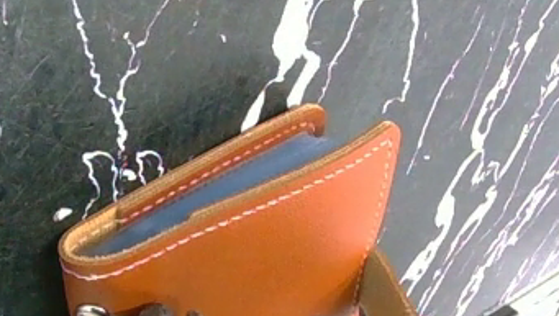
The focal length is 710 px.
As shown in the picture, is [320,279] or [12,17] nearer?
[12,17]

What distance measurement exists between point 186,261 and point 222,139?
1.17 inches

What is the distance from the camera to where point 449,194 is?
11.28 inches

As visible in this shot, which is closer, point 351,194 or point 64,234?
point 64,234

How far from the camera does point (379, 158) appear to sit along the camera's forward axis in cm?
16.1

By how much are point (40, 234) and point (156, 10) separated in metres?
0.04

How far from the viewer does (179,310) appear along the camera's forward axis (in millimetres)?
141

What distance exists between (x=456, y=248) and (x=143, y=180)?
22.8cm

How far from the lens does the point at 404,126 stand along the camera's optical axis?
0.724 ft

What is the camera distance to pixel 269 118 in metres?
0.16

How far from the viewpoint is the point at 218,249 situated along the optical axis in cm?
13.9

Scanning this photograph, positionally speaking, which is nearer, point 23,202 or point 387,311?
point 23,202

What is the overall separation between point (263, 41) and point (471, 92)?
121 millimetres

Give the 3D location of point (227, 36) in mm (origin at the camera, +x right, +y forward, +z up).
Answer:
(-10, 137, 23)

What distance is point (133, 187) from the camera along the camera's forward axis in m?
0.14

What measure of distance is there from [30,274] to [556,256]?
1.636 ft

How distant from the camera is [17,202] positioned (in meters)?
0.12

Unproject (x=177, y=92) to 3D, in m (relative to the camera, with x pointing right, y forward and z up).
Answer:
(-0.019, 0.134, 0.012)

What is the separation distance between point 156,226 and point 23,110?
1.48 inches

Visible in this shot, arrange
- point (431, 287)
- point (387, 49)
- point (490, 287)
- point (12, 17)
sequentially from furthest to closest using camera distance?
point (490, 287)
point (431, 287)
point (387, 49)
point (12, 17)

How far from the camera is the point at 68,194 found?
12.4 cm

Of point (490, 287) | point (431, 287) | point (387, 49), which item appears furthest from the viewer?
point (490, 287)

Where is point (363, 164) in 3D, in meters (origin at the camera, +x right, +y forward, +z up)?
(0.017, 0.158, -0.002)
